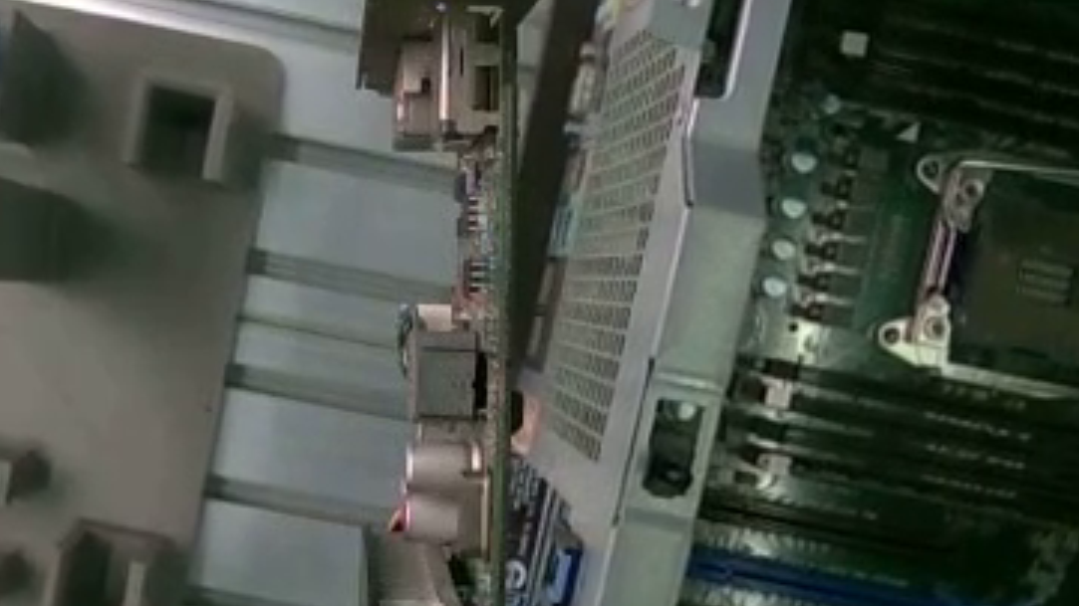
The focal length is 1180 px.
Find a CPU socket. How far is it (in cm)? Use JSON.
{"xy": [1047, 273], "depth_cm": 38.7}
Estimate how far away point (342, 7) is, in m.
0.40
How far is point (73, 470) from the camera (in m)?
0.40
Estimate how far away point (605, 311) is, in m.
0.29
